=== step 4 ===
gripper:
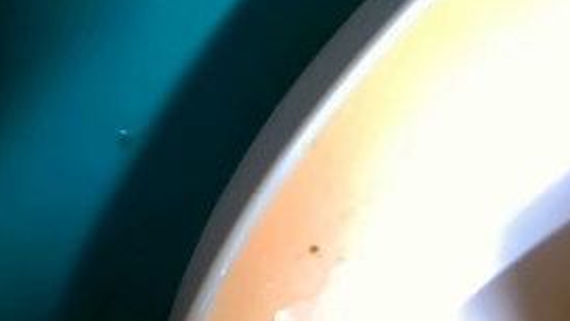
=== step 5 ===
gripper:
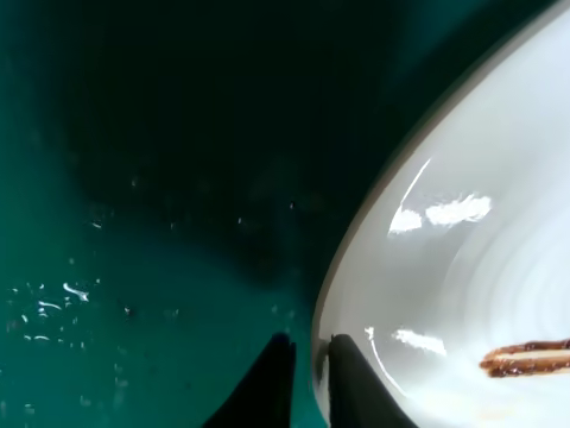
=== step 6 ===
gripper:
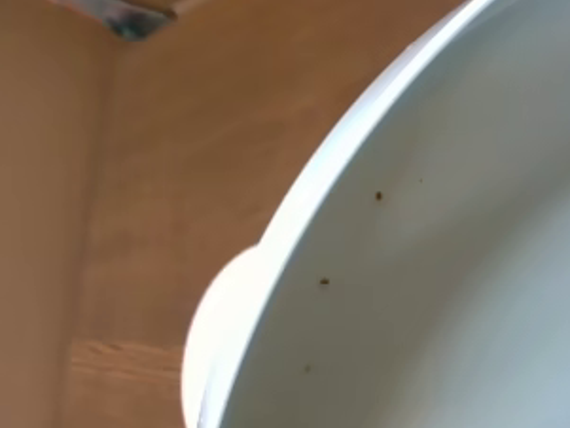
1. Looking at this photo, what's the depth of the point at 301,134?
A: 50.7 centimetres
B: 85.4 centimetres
A
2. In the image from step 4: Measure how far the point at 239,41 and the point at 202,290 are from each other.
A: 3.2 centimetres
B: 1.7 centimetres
A
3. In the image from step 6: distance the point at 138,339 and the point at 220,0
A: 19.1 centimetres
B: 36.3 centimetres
B
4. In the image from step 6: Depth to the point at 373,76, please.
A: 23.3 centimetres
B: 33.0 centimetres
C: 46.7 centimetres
C
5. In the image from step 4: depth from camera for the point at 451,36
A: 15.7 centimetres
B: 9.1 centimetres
B
